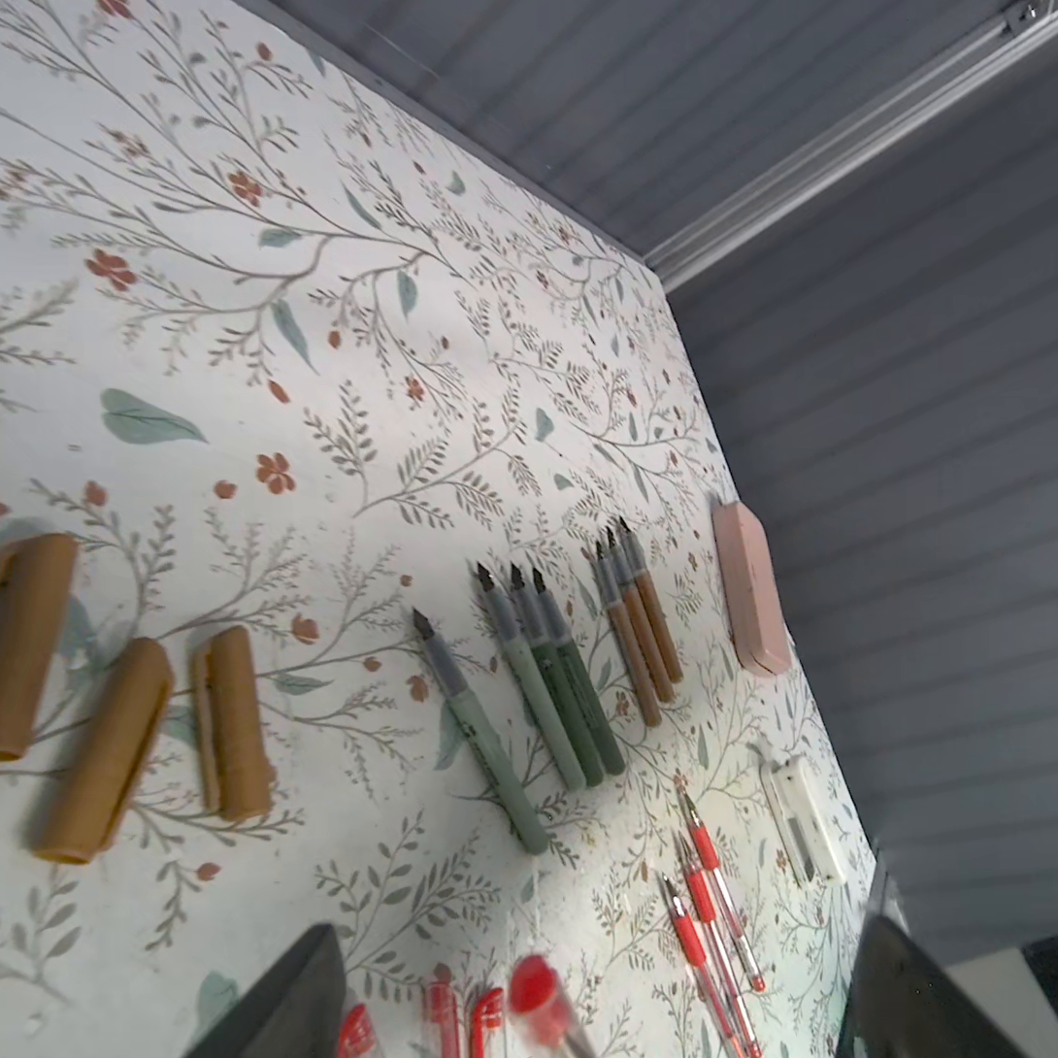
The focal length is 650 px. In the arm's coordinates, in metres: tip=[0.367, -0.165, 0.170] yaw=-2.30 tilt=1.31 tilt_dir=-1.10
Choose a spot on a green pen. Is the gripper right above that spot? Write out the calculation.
Green pen: pixel (456, 693)
Spot straight below the gripper: (127, 1023)
Offset right in the picture ≈ 0.085 m
Offset up in the picture ≈ 0.123 m
Picture right, in the arm's axes = (cos(yaw), sin(yaw)) = (cos(-2.30), sin(-2.30)) = (-0.666, -0.746)
Picture up, in the arm's axes = (-sin(yaw), cos(yaw)) = (0.746, -0.666)
Move = offset right · picture right + offset up · picture up = 0.085 · (-0.666, -0.746) + 0.123 · (0.746, -0.666) = (0.035, -0.145) m
Goal = tip + move = (0.367, -0.165) + (0.035, -0.145) = (0.402, -0.310) m
Length of the move = √(0.035² + (-0.145)²) = 0.149 m
Lined up (within 0.02 m)? 0.149 ≥ 0.02, so no
